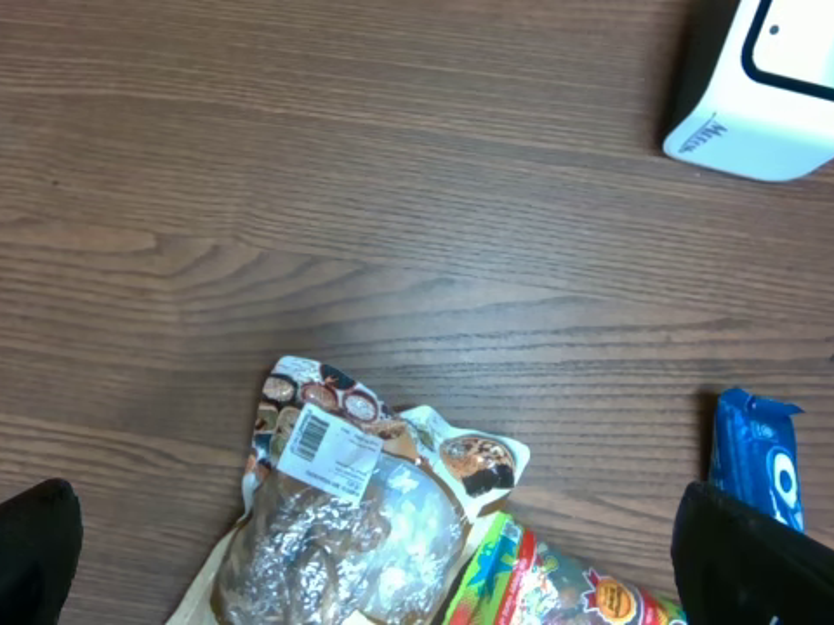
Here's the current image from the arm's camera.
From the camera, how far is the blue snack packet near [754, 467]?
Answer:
31.1 cm.
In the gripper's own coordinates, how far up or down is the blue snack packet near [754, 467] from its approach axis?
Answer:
14.1 cm down.
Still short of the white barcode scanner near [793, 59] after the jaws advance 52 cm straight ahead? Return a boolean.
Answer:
False
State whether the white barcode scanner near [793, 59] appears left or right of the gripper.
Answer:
Right.
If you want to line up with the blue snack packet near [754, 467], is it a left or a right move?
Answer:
Right.
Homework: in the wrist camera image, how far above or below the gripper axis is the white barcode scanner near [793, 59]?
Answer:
6.4 cm up.
